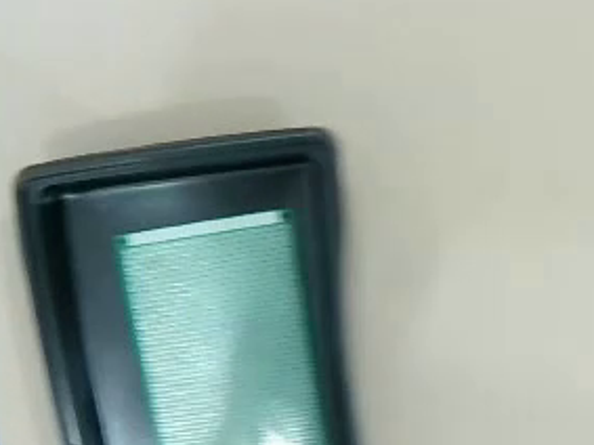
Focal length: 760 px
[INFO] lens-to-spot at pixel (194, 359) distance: 33.9 cm
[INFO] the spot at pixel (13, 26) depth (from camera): 33.1 cm
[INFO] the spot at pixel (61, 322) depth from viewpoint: 31.9 cm
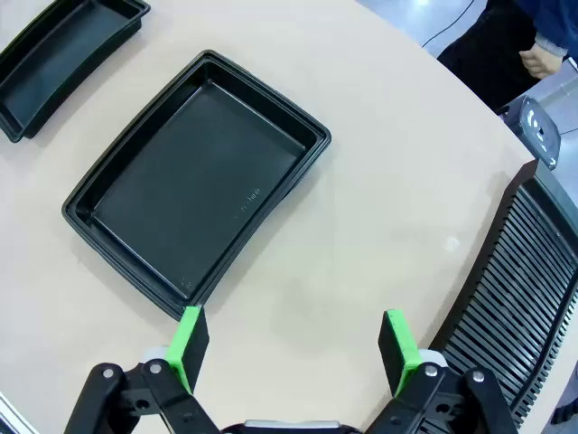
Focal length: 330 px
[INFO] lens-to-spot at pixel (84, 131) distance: 25.6 cm
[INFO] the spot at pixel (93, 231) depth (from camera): 22.1 cm
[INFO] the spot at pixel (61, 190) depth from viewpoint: 24.6 cm
